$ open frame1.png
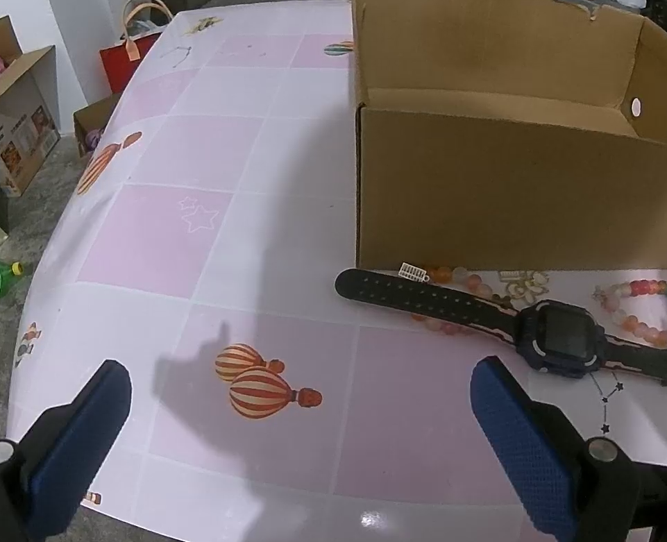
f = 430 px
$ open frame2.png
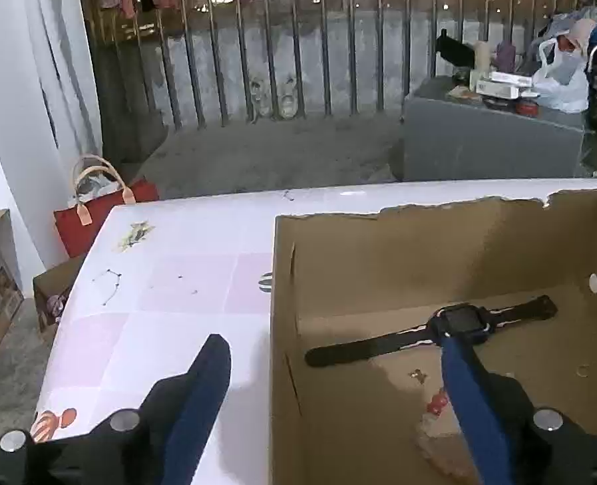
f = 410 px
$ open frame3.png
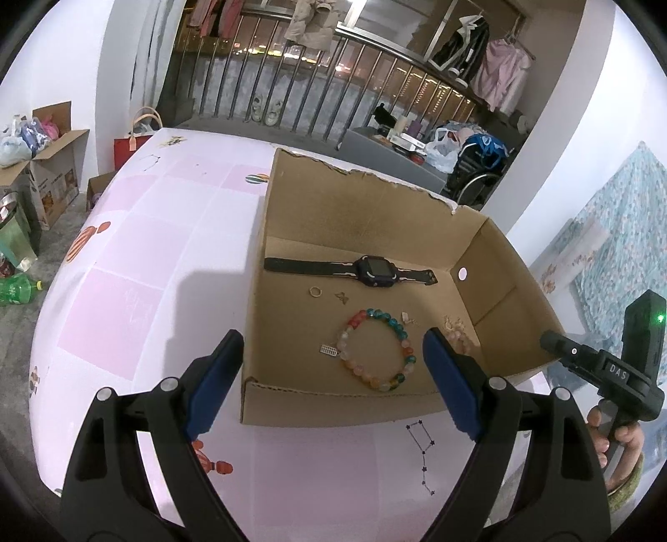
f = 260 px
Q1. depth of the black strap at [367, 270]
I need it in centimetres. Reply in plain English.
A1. The black strap at [367, 270] has a depth from the camera of 29.5 centimetres.

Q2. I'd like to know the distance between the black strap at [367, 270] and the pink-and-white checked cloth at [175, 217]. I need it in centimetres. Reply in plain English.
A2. The direct distance between the black strap at [367, 270] and the pink-and-white checked cloth at [175, 217] works out to 24.5 centimetres.

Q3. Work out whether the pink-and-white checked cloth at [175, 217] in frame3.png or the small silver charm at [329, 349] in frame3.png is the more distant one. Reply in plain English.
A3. Depth comparison of the pink-and-white checked cloth at [175, 217] in frame3.png and the small silver charm at [329, 349] in frame3.png: the farther is the pink-and-white checked cloth.

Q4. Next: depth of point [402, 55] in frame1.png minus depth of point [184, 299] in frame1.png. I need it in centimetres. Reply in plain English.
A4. From the camera, point [402, 55] in frame1.png is more distant than point [184, 299] in frame1.png by 9.6 centimetres.

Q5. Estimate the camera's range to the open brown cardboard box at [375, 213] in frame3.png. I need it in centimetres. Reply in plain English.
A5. The camera depth at the open brown cardboard box at [375, 213] in frame3.png is 28.7 centimetres.

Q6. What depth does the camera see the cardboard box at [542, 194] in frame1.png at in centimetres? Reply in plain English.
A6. The cardboard box at [542, 194] in frame1.png lies at roughly 19.7 centimetres from the camera.

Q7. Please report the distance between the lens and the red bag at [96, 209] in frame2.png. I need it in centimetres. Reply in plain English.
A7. The red bag at [96, 209] in frame2.png has a depth from the camera of 115.4 centimetres.

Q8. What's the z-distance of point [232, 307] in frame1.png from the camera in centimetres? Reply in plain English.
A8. Point [232, 307] in frame1.png has a depth from the camera of 24.7 centimetres.

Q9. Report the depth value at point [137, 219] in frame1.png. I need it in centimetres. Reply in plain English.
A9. The depth of point [137, 219] in frame1.png is 29.3 centimetres.

